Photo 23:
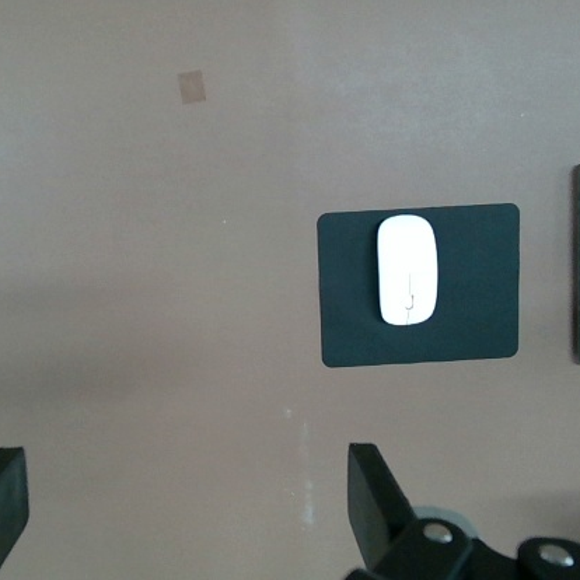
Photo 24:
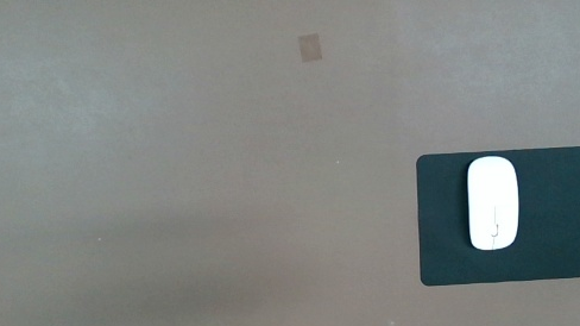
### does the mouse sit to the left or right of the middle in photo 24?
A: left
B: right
B

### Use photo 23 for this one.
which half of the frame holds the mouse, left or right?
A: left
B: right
B

